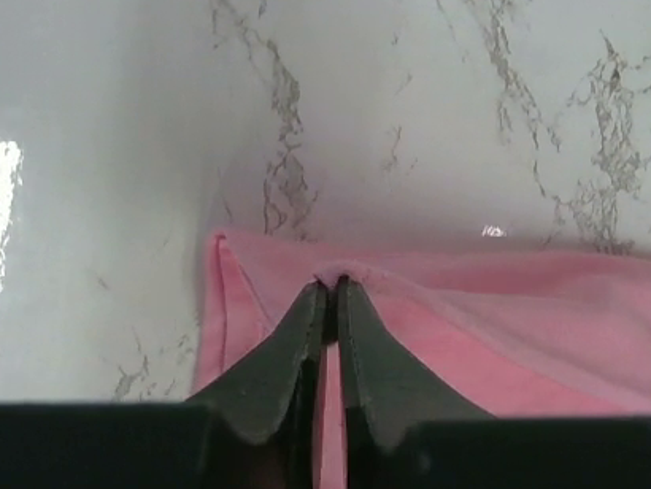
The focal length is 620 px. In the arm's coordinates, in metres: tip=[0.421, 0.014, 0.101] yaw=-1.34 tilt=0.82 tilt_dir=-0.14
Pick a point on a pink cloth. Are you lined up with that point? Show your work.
Pink cloth: pixel (531, 332)
Spot straight below the gripper: (252, 246)
Error right in the picture ≈ 0.119 m
Error up in the picture ≈ -0.044 m
Picture right, in the arm's axes = (cos(yaw), sin(yaw)) = (cos(-1.34), sin(-1.34)) = (0.229, -0.973)
Picture up, in the arm's axes = (-sin(yaw), cos(yaw)) = (0.973, 0.229)
Move = error right × picture right + error up × picture up = 0.119 × (0.229, -0.973) + (-0.044) × (0.973, 0.229) = (-0.016, -0.126) m
New position = tip + move = (0.421, 0.014) + (-0.016, -0.126) = (0.405, -0.112) m
Length of the move = √((-0.016)² + (-0.126)²) = 0.127 m
Lined up (within 0.02 m)? 0.127 ≥ 0.02, so no
